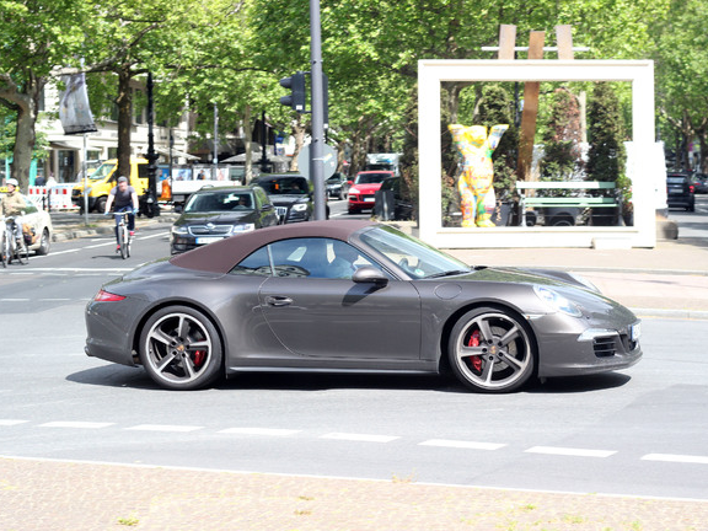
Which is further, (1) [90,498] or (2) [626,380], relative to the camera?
(2) [626,380]

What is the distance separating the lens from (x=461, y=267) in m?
9.79

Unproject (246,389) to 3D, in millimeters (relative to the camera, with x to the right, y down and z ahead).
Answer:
(-846, 972, 9571)

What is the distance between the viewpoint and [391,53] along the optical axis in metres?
37.3

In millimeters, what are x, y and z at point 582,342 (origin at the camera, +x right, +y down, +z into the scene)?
(1656, 558, 8813)

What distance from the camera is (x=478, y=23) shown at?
37.4 metres

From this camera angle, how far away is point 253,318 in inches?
364

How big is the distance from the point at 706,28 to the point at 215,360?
73.0 meters

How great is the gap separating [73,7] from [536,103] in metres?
15.5

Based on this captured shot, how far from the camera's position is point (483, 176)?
26.1 meters

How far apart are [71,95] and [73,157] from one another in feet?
111

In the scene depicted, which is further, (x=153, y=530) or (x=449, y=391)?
(x=449, y=391)

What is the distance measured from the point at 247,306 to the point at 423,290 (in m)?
1.36

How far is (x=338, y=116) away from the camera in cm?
6864

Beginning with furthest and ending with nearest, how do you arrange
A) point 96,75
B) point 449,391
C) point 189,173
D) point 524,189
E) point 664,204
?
point 189,173 → point 96,75 → point 664,204 → point 524,189 → point 449,391

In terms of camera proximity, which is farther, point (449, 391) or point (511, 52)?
point (511, 52)

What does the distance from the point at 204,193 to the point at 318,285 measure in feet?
52.8

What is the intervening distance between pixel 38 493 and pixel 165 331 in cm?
356

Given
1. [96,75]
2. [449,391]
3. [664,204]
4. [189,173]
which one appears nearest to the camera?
[449,391]

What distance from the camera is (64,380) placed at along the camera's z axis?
10241 millimetres

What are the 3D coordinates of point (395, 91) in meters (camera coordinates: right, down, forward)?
(1.47, -6.19, 43.24)

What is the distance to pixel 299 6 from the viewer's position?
37705mm

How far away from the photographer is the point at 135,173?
55.8 metres
